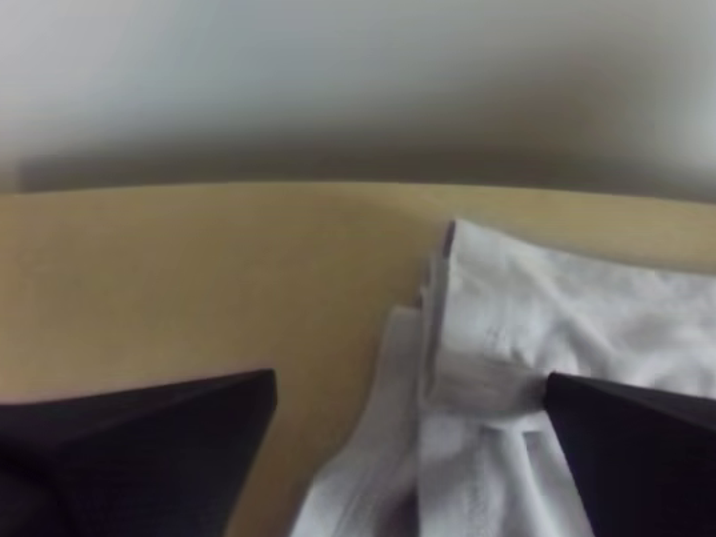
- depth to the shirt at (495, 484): 11 cm.
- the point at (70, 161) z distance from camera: 32 cm.
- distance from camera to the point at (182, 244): 18 cm.
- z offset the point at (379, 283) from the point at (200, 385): 9 cm.
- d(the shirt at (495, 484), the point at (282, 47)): 25 cm.
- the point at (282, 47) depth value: 25 cm.
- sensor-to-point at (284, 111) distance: 29 cm.
